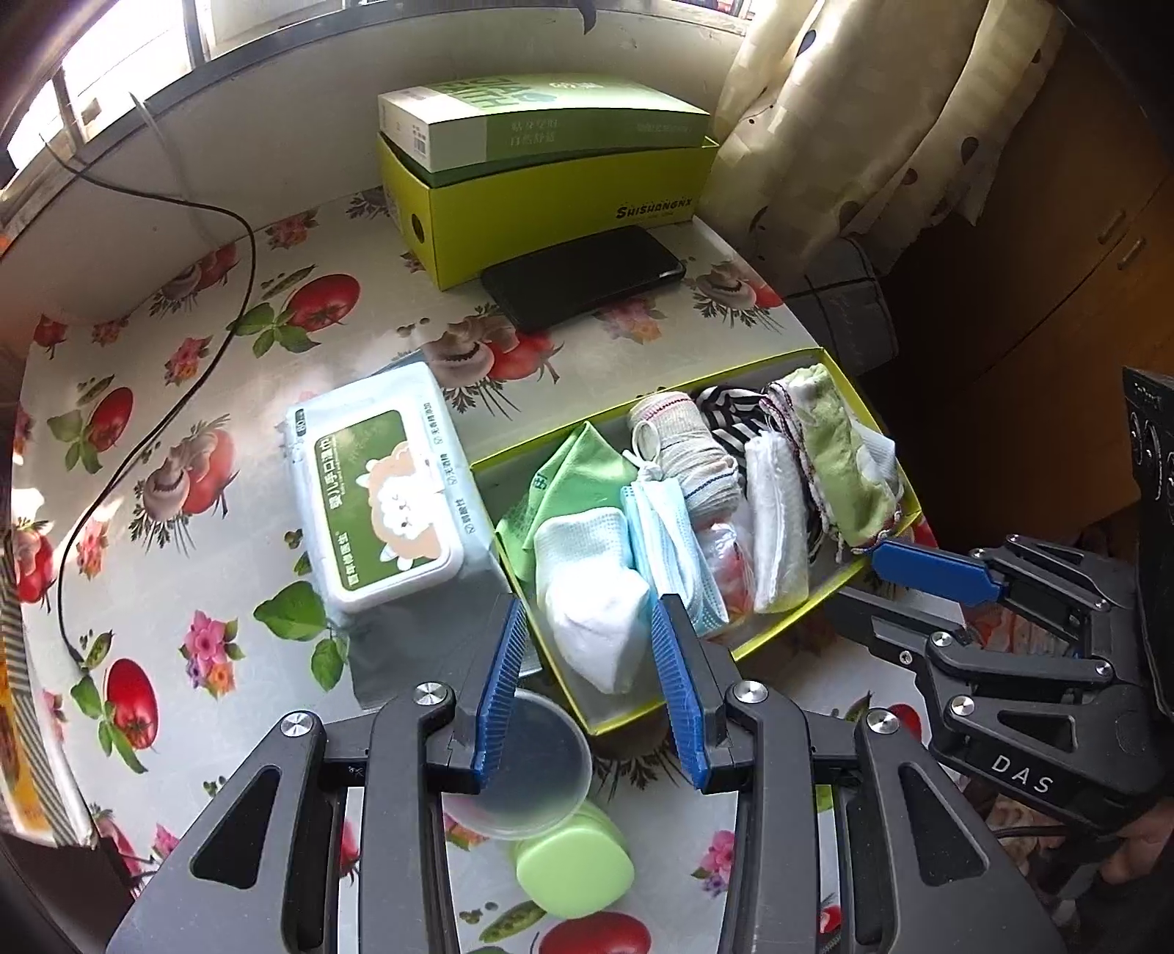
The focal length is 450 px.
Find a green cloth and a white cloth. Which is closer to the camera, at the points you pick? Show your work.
Green cloth: at (585, 475), depth: about 24.5 cm
White cloth: at (593, 597), depth: about 19.6 cm
Comparison: 19.6 < 24.5
Answer: white cloth
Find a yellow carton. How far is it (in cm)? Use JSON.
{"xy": [467, 227], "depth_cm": 27.6}
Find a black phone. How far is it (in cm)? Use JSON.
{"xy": [540, 289], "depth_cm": 32.0}
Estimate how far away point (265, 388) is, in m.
0.268
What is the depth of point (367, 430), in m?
0.200
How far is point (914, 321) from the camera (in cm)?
68.4
